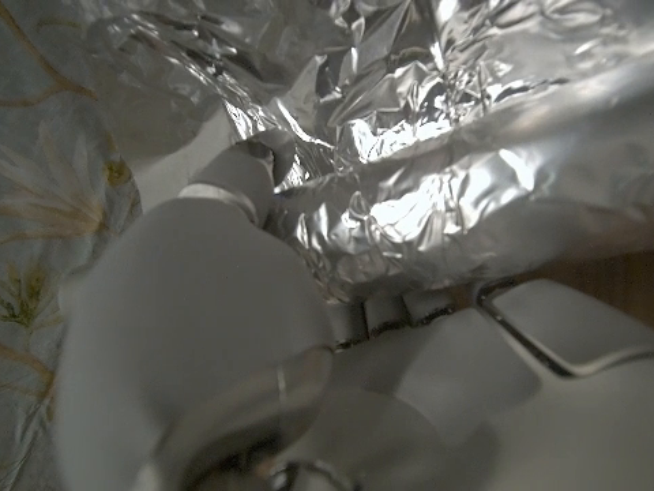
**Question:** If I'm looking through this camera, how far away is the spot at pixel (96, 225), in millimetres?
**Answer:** 370

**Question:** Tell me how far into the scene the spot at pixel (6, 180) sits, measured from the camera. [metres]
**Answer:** 0.328

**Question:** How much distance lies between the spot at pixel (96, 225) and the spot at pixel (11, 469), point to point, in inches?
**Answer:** 9.2

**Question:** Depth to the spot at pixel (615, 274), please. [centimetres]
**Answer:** 12.5

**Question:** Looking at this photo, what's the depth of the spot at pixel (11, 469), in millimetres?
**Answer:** 324

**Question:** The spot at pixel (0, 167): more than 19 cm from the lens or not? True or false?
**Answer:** True.

